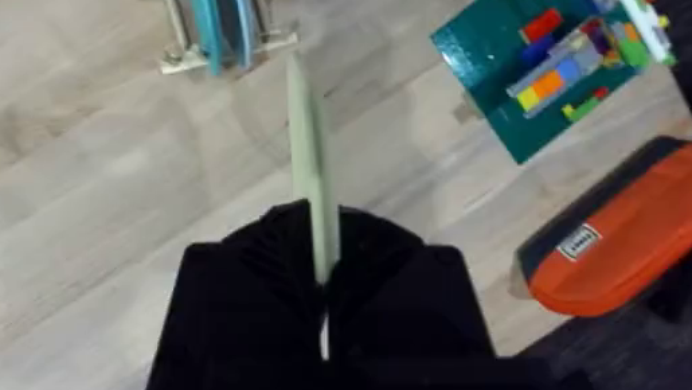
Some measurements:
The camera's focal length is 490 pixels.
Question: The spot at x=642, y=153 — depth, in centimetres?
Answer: ~52.4 cm

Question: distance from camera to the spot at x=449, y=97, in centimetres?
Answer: ~48.9 cm

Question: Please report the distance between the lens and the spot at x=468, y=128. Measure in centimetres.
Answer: ~49.8 cm

